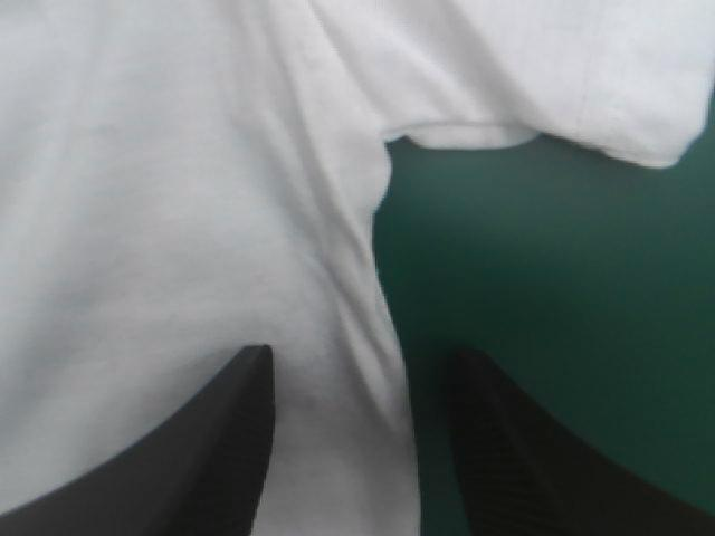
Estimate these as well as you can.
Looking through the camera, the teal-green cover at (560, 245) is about 124 millimeters away.
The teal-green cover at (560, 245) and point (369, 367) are 52 millimeters apart.
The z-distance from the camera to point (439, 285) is 126 millimeters.
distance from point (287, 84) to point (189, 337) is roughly 61 millimeters
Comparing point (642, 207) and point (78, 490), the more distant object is point (642, 207).
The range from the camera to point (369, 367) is 130 millimeters.
